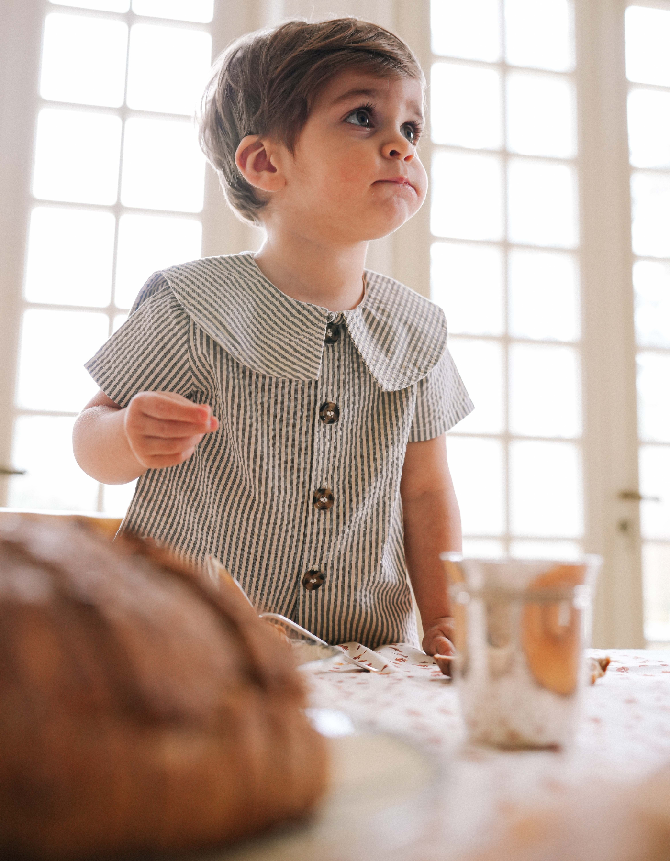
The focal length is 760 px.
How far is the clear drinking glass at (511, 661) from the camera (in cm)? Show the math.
Opposite edges: (519, 558), (519, 747)
Physical size: about 7.3 cm
Apparent size = 747 - 558 = 189 px
Depth = focal length * physical size / apparent size = 760 * 7.3 / 189 = 29.4 cm
